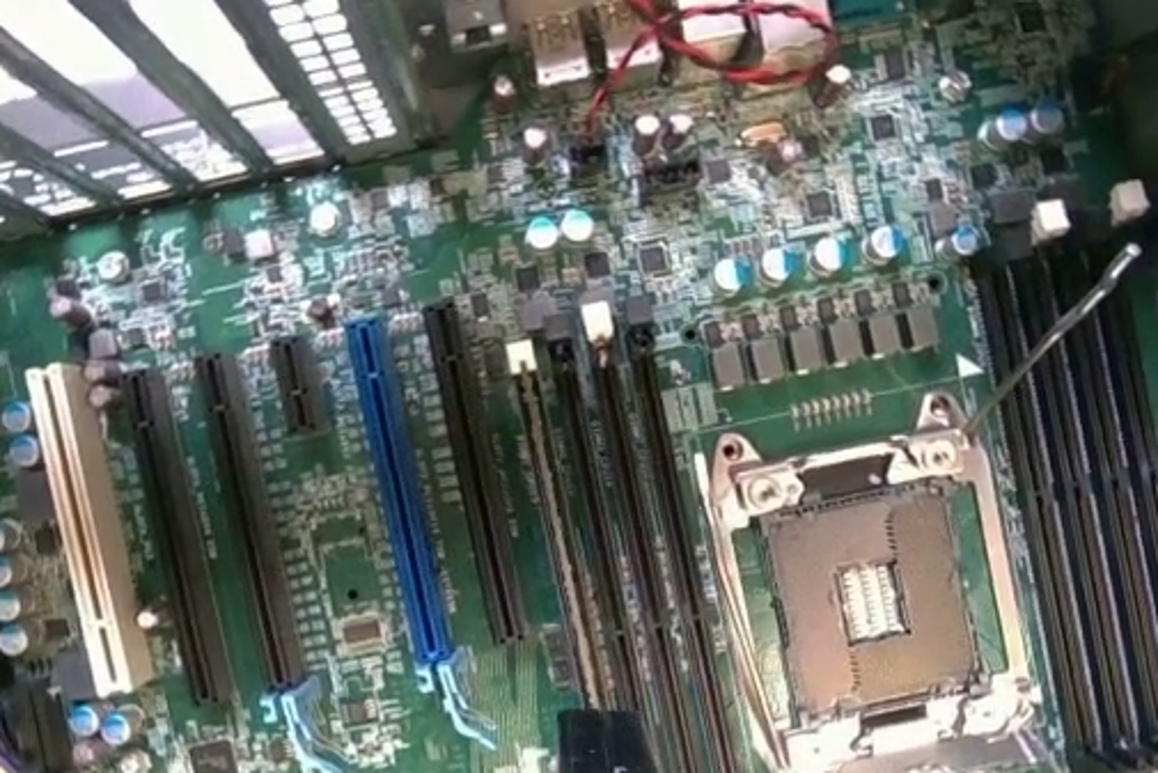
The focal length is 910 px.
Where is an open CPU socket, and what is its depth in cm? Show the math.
Location: (874, 597)
Opposite edges: (735, 626), (1015, 573)
Span in pixels = sqrt((1015 - 735)^2 + (626 - 573)^2) = 285 px
True span ≈ 7.7 cm
Distance from the camera = focal length * true span / span in pixels = 910 * 7.7 / 285 = 24.6 cm
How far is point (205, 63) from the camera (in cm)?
17.5
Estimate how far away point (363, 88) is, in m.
0.20
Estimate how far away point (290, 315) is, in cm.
24.2
